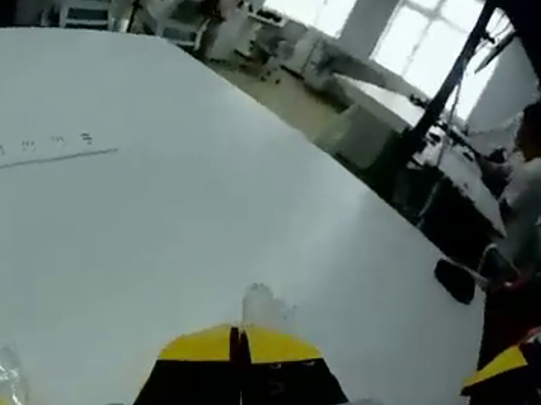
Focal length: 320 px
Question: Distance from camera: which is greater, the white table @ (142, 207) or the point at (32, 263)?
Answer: The white table @ (142, 207), I'd say.

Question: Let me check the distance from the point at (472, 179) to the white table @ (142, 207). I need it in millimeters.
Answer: 861 millimeters or so.

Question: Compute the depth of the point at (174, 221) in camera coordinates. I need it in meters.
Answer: Roughly 0.339 meters.

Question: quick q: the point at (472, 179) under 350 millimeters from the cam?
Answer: No

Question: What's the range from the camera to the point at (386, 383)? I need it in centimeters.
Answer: The point at (386, 383) sits about 28.7 centimeters away.

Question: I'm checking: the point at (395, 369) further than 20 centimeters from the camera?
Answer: Yes

